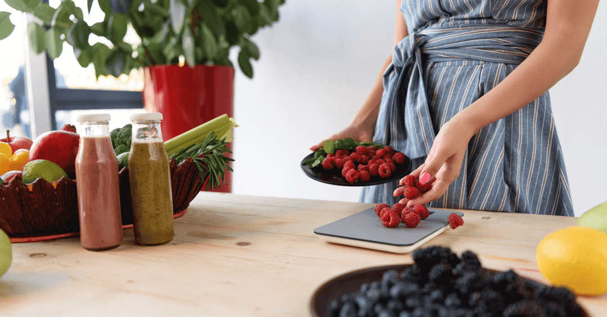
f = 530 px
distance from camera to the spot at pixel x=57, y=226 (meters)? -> From the look of it, the spot at pixel x=57, y=226 is 0.726 meters from the camera.
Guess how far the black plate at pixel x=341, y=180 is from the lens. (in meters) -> The picture puts the black plate at pixel x=341, y=180 at a depth of 0.895 meters.
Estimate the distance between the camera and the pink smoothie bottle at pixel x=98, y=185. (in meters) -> The estimated depth of the pink smoothie bottle at pixel x=98, y=185 from the camera is 0.659 meters.
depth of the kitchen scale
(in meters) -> The range from the camera to the kitchen scale is 0.678 meters.
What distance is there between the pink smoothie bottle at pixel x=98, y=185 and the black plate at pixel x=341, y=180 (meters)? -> As the crow flies, the pink smoothie bottle at pixel x=98, y=185 to the black plate at pixel x=341, y=180 is 0.398 meters.
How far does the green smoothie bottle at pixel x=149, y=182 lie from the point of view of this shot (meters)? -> The z-distance from the camera to the green smoothie bottle at pixel x=149, y=182 is 0.678 meters.
